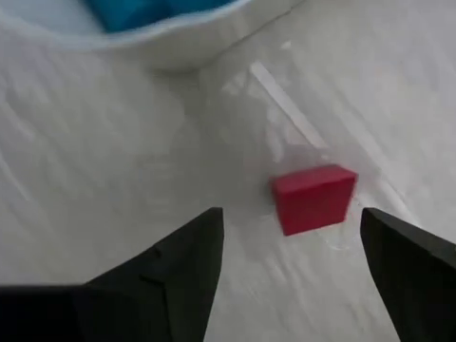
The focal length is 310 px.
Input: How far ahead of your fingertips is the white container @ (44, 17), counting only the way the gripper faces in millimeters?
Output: 49 mm
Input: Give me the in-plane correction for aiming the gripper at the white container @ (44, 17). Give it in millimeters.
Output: 102 mm to the left and 71 mm up
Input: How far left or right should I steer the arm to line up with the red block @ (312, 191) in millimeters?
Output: 12 mm to the right
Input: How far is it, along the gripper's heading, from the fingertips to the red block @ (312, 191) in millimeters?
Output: 22 mm
